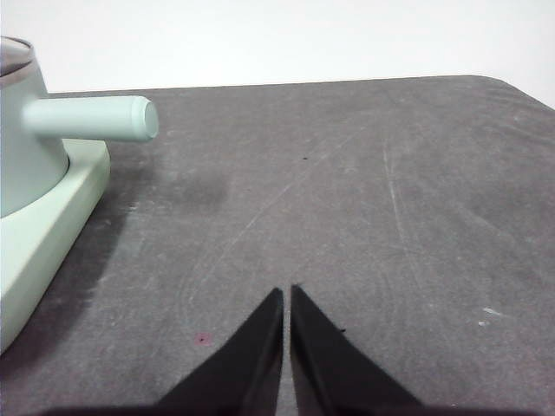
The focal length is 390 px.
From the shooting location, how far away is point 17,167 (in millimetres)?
267

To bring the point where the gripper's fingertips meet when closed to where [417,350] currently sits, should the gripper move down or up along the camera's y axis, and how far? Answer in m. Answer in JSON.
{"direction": "down", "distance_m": 0.058}

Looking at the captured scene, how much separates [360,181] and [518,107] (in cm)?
34.1

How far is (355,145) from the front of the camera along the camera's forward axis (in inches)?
18.94

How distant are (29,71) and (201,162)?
20.2 cm

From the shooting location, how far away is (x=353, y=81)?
2.267 ft

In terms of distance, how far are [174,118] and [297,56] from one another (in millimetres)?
241

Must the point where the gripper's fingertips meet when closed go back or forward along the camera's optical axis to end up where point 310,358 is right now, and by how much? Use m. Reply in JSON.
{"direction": "back", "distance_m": 0.040}

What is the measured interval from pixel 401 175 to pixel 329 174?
0.249 feet

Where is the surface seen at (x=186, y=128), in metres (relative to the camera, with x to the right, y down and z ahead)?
(-0.134, -0.106, 0.532)

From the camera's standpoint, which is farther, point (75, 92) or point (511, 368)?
point (75, 92)

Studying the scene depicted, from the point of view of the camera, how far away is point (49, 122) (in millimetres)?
267

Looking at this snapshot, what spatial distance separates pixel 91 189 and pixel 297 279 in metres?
0.18

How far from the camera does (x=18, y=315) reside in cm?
22.1

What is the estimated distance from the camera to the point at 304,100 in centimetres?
61.6

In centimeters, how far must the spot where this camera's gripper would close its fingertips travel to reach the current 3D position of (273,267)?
17.9

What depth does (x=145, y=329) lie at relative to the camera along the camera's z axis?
255mm

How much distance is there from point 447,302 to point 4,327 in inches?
10.64

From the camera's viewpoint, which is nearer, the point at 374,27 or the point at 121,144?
the point at 121,144

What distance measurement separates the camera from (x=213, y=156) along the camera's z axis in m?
0.46

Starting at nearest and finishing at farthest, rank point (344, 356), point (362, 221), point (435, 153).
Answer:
point (344, 356)
point (362, 221)
point (435, 153)

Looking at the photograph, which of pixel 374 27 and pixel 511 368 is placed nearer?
pixel 511 368

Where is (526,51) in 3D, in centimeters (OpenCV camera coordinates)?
(41.4, -26.6, 66.9)

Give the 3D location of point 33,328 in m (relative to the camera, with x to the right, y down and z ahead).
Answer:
(-0.165, 0.080, 0.257)

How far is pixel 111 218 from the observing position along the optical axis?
358 mm

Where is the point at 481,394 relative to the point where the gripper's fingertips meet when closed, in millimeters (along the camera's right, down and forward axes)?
(107, 74, 92)

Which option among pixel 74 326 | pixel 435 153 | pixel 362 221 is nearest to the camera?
pixel 74 326
